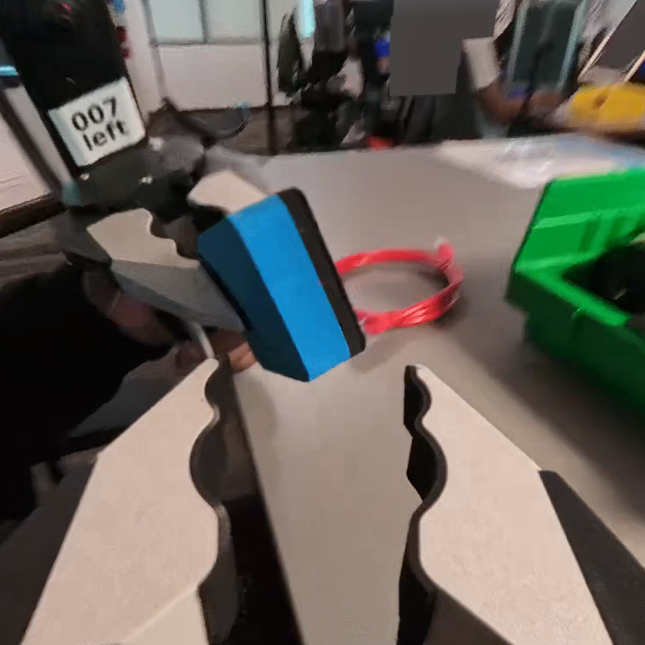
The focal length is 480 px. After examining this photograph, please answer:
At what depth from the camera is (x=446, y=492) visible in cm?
8.4

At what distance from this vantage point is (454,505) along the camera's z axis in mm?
81

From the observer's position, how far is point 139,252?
18.9cm

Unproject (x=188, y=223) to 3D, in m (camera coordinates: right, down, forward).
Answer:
(-0.067, -0.046, 0.252)

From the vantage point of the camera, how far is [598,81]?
9.250ft

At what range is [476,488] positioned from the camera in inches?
3.34

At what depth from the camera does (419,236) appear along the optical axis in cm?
53.2

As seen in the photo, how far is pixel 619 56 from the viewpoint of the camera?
2.777m

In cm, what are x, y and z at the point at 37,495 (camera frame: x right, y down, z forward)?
(-27.3, 16.8, 43.5)

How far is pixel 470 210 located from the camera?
0.607 m

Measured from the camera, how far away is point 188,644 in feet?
0.202
